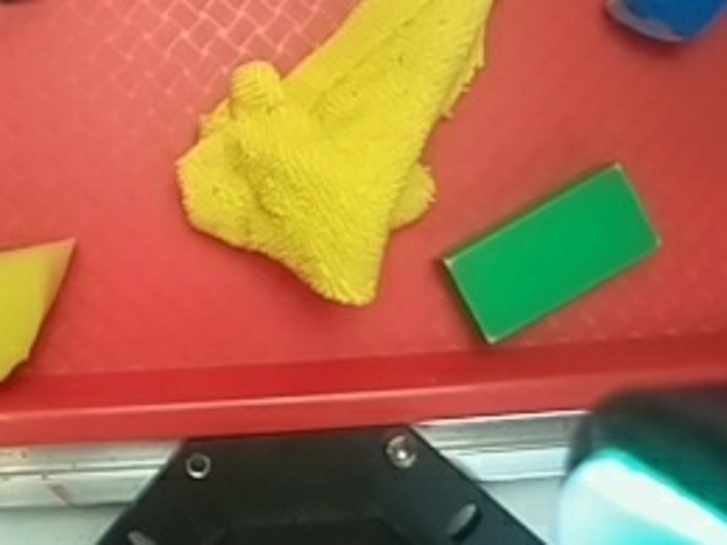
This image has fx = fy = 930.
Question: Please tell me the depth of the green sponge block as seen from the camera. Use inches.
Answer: 11.1

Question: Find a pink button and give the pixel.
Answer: no pink button in view

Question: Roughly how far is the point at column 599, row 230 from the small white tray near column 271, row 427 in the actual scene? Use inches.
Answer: no small white tray in this image

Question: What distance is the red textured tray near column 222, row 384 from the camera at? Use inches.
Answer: 10.8

